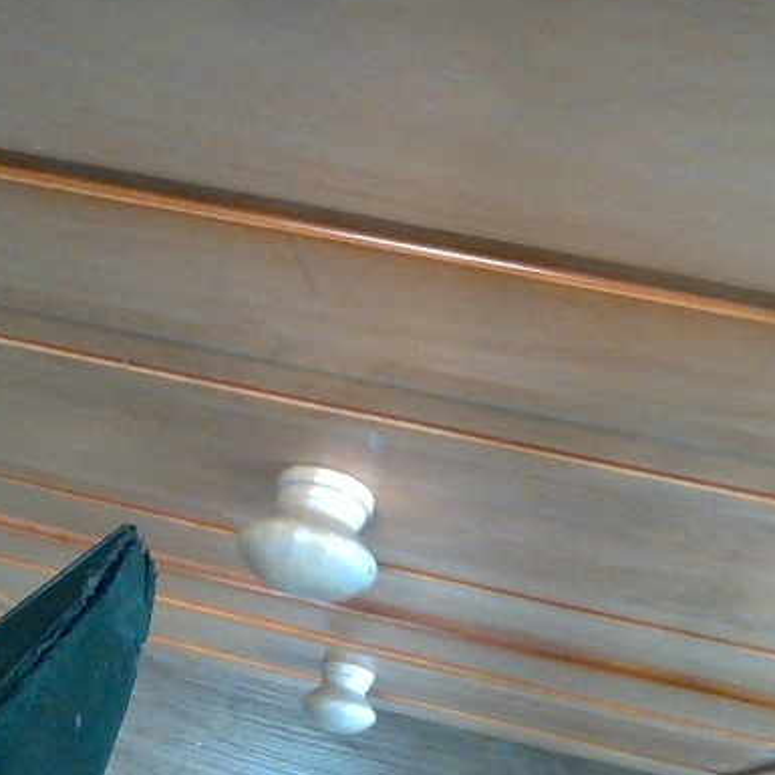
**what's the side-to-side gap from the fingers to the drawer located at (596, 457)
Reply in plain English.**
The off-center distance of the drawer located at (596, 457) from the gripper centerline is 2.1 cm right.

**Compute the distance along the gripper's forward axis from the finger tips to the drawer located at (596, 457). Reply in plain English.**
Along the tool axis, the drawer located at (596, 457) sits beyond the tool tip by 1.9 cm.

